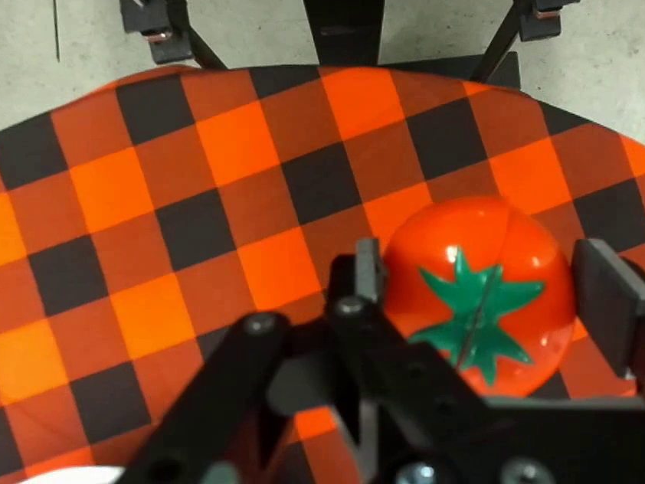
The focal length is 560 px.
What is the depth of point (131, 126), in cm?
35.1
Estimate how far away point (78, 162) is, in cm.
35.0
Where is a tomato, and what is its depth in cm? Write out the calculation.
Location: (479, 289)
Edges: (400, 225), (565, 351)
Span in the image = sqrt((565 - 400)**2 + (351 - 225)**2) = 208 px
Real span ~ 5.8 cm
Distance = focal length * real span / span in the image = 560 * 5.8 / 208 = 15.6 cm
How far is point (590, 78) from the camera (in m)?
1.037
